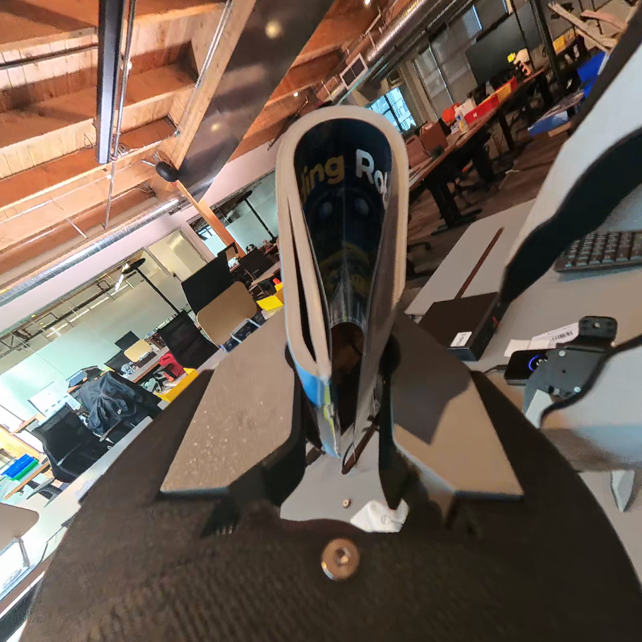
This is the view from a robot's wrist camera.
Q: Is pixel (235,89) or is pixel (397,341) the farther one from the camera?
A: pixel (235,89)
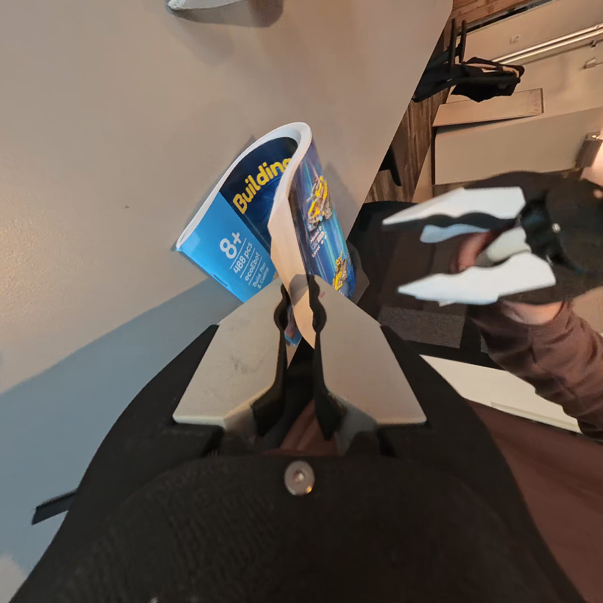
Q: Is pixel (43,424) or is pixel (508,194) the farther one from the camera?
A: pixel (508,194)
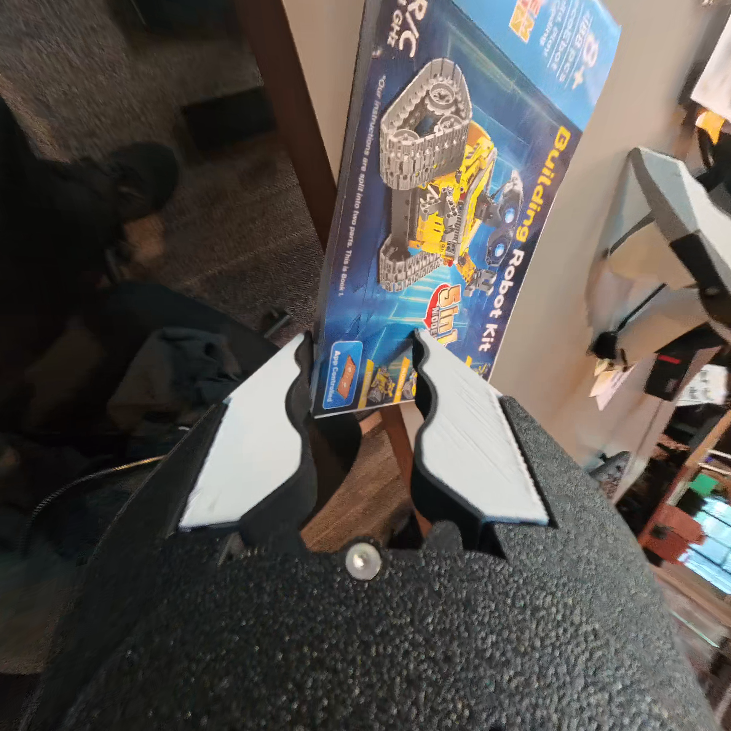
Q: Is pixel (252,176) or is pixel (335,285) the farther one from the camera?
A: pixel (252,176)
